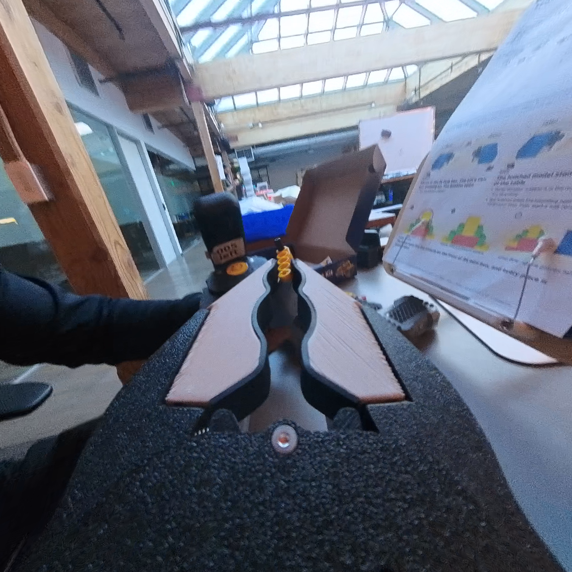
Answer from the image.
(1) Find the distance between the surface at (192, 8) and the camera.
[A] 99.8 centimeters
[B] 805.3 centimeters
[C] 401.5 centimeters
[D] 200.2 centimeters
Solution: C
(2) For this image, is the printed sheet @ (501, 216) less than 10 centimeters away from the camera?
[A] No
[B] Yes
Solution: A
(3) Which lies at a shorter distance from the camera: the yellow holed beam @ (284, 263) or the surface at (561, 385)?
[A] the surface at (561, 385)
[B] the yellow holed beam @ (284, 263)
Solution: B
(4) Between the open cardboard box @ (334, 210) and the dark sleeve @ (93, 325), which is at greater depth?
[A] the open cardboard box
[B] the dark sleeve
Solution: A
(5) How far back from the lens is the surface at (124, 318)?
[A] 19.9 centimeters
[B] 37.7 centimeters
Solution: B
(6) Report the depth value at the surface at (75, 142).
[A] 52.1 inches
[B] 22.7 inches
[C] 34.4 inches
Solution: C
